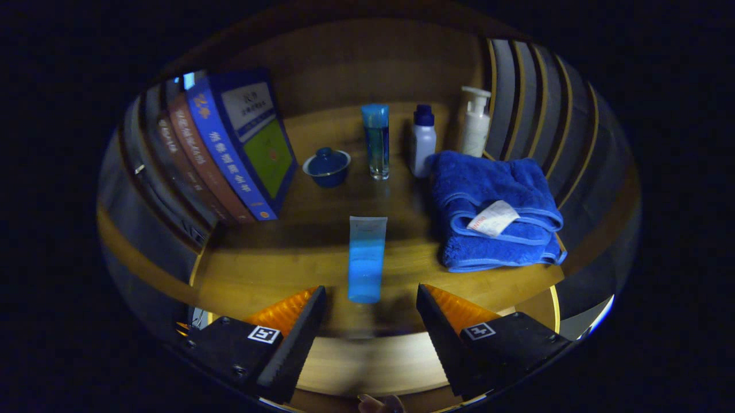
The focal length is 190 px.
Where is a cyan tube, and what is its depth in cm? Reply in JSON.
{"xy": [366, 225], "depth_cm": 23.9}
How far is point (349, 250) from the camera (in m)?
0.21
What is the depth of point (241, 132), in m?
0.17
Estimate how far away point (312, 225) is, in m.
0.25
